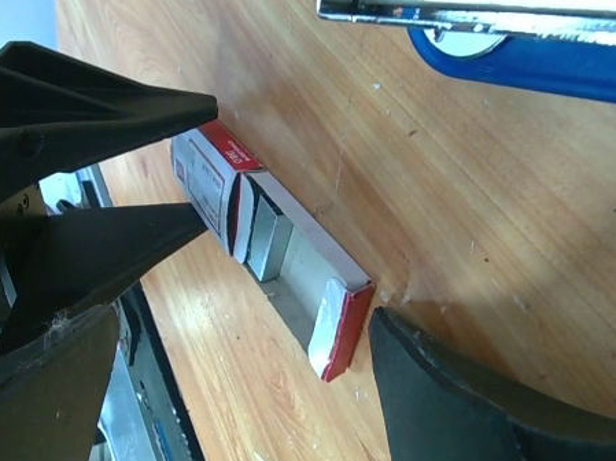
* **TCP to the small white box at (317, 288) along tool axis:** 1.7 cm.
* **the small white box at (317, 288) side-to-side offset:** Right 2.2 cm.
